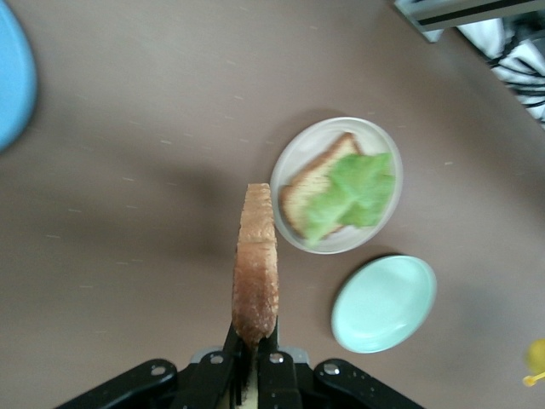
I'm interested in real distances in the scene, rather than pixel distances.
[INFO] measured distance the point at <101, 228> to the point at <152, 250>: 7 centimetres
[INFO] the point at <101, 228> or the point at <360, 228> farther away: The point at <360, 228>
[INFO] the point at <349, 390> distance from viewpoint: 10 centimetres
[INFO] est. distance the point at <107, 98> to the point at <316, 163>: 26 centimetres
[INFO] the point at <357, 100> depth value: 45 centimetres
[INFO] the point at <107, 98> depth from viewpoint: 36 centimetres
[INFO] the point at <316, 163> distance from viewpoint: 44 centimetres
